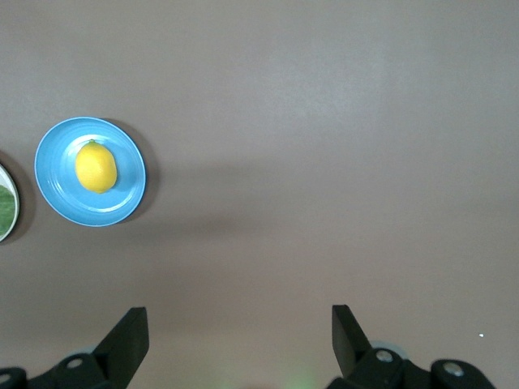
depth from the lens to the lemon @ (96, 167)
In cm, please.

Depth: 51.4 cm.

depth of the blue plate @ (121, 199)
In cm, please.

Depth: 57.5 cm.

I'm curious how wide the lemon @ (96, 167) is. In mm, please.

About 77 mm, judging by the image.

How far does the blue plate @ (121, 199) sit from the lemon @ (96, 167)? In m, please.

I get 0.083 m.

